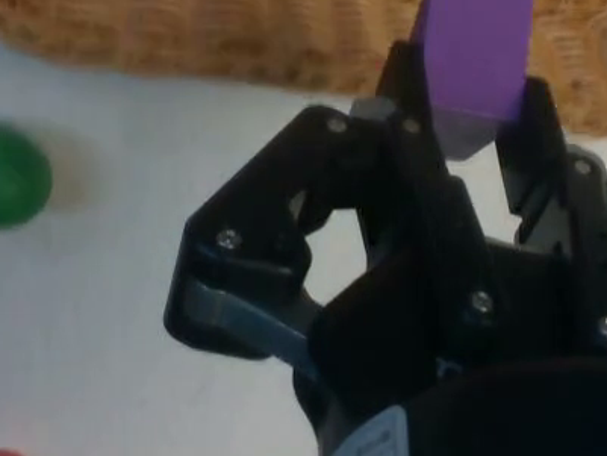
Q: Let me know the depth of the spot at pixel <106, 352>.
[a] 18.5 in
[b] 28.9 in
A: [a]
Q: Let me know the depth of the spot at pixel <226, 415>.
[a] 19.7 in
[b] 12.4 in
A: [a]
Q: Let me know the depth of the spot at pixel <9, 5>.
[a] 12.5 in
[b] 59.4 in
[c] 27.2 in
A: [a]
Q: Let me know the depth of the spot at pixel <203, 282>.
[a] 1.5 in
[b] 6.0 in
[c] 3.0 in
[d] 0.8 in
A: [b]
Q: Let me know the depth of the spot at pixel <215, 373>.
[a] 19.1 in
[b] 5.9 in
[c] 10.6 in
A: [a]
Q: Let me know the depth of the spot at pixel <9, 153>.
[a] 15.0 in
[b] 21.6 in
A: [a]
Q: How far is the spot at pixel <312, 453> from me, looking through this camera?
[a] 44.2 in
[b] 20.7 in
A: [b]
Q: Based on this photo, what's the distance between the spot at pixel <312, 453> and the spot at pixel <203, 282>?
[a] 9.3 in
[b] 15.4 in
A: [b]
